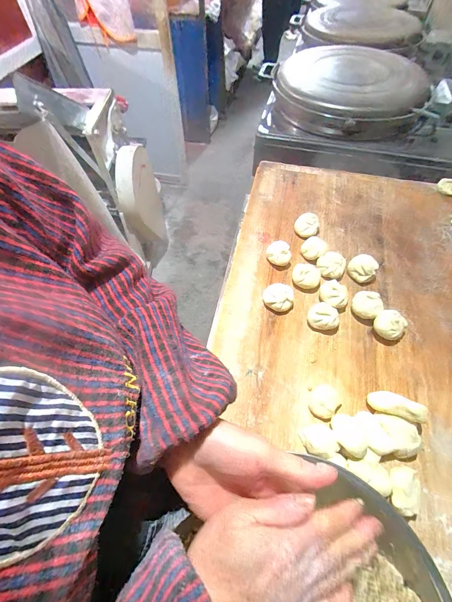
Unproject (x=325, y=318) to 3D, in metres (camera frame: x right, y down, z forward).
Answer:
(0.170, 0.030, 0.465)

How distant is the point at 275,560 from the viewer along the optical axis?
0.180 meters

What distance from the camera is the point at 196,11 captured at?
6.718 feet

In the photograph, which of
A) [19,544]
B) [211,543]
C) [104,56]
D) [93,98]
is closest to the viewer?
[19,544]

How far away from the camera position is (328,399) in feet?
1.309

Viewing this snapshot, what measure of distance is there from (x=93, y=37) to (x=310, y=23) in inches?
46.89

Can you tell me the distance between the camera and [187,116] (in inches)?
95.66

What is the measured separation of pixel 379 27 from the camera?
4.408 feet

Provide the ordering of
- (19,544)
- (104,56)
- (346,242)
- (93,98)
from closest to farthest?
(19,544), (346,242), (93,98), (104,56)

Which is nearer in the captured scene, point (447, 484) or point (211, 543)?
point (211, 543)

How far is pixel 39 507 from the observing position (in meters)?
0.130

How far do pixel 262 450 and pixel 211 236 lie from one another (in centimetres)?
174.9

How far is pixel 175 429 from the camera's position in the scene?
18.8 cm

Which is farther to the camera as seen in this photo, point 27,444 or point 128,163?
point 128,163

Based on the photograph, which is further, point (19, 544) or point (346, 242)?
point (346, 242)

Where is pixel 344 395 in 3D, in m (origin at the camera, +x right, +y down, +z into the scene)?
(0.185, 0.146, 0.426)

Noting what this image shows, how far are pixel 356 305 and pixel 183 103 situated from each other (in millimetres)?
2552

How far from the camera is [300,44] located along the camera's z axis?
5.601 ft

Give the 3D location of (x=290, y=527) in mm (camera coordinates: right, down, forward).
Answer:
(46, 160, 194)

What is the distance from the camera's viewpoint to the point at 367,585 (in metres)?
0.295

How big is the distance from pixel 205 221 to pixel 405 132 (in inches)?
48.78

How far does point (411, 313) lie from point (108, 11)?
1.915 m

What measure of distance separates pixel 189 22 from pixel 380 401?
2.586 meters
